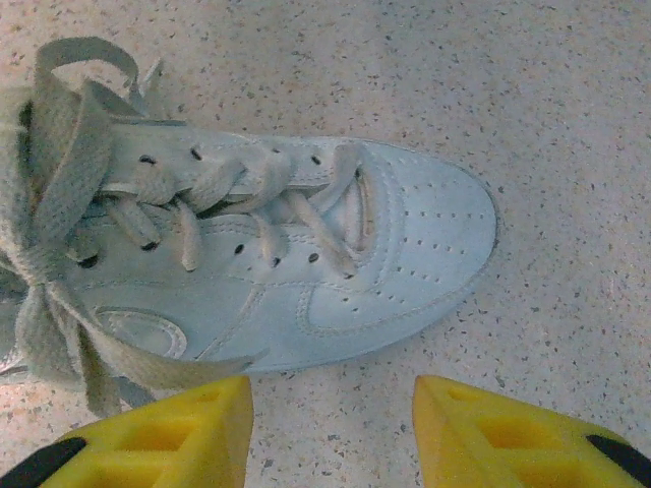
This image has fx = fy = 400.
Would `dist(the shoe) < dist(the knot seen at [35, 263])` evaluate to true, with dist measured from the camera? no
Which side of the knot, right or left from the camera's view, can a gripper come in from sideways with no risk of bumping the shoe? left
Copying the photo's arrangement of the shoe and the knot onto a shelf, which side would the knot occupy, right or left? left
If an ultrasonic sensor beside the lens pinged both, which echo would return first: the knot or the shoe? the knot
